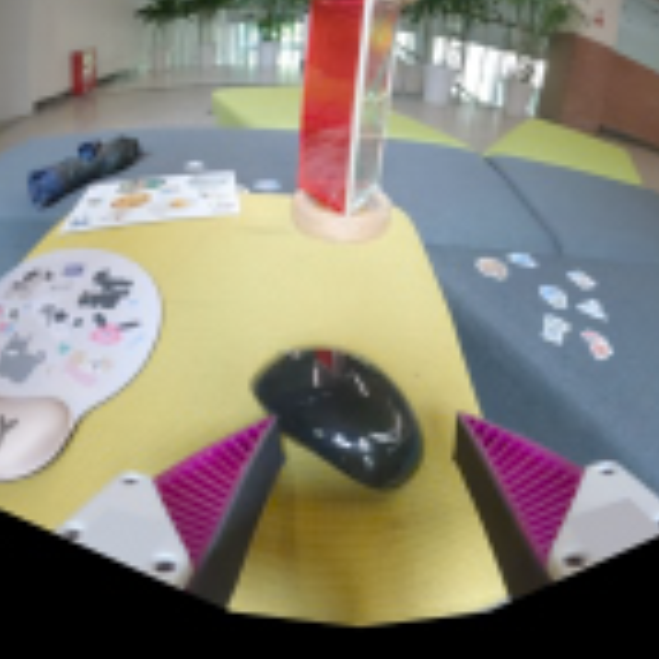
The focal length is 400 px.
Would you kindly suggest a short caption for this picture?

Gripper reaching for a computer mouse

The black computer mouse at (338, 421) or the point at (352, 99), which one's closer?

black computer mouse

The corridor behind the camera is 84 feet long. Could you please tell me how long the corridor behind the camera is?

The corridor behind the camera is 84 feet long.

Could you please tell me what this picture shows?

A gripper with two magenta-ribbed fingers is positioned around a black computer mouse on a yellow table, with grey and green seating and plants in the background.

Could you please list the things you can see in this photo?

I can see a black computer mouse, a mouse mat with a wrist rest, a red and clear stand on a round base, a sheet of stickers, some loose stickers, a dark folded item, seating, plants and two gripper fingers.

